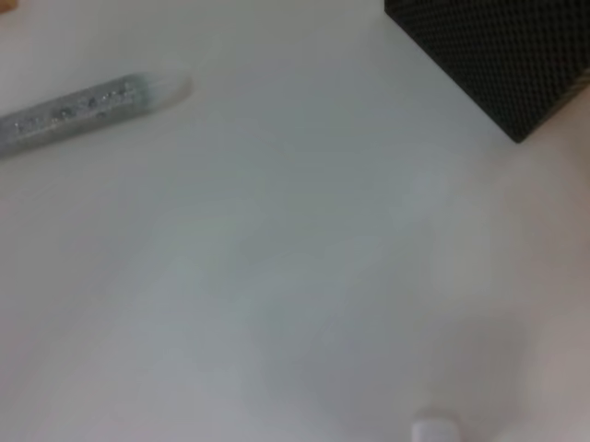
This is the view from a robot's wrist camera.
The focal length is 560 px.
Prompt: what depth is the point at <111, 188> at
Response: Looking through the camera, the point at <111, 188> is about 21.9 centimetres away.

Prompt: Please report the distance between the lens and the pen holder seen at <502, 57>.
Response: Seen from the camera, the pen holder seen at <502, 57> lies at a depth of 15.7 centimetres.

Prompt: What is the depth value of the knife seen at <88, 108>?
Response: The knife seen at <88, 108> sits 21.1 centimetres from the camera.

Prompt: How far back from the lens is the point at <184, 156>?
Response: The depth of the point at <184, 156> is 21.5 centimetres.

